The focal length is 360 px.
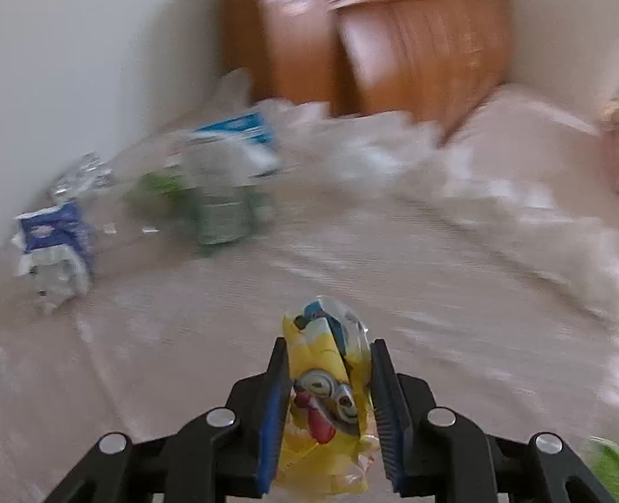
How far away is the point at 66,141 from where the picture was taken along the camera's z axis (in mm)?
350

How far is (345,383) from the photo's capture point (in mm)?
95

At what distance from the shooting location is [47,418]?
190 millimetres

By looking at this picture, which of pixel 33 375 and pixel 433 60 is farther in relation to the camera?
pixel 433 60

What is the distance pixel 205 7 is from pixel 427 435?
1.756 ft

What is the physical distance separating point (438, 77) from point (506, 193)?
555mm

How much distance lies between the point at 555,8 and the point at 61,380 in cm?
194.6

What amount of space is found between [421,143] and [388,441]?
32.2cm

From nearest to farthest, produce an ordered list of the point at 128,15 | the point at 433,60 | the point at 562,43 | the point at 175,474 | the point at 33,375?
the point at 175,474 → the point at 33,375 → the point at 128,15 → the point at 433,60 → the point at 562,43

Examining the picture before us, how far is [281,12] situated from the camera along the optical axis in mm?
386

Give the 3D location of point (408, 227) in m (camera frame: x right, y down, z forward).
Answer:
(0.084, -0.021, 0.296)

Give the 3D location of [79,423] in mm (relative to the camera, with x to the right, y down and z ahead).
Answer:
(-164, 118, 191)

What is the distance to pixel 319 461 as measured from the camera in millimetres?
95

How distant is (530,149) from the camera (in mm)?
978

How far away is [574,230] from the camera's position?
0.856 feet

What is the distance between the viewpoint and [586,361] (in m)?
0.203

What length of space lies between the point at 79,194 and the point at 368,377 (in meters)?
0.380

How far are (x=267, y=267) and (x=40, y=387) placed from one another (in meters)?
0.215

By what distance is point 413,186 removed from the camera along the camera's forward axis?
318 mm

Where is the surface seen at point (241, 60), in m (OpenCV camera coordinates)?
(-0.097, -0.265, 0.440)

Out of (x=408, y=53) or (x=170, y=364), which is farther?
(x=408, y=53)

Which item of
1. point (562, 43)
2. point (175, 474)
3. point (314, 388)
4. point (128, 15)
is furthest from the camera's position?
point (562, 43)

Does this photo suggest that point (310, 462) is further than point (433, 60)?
No
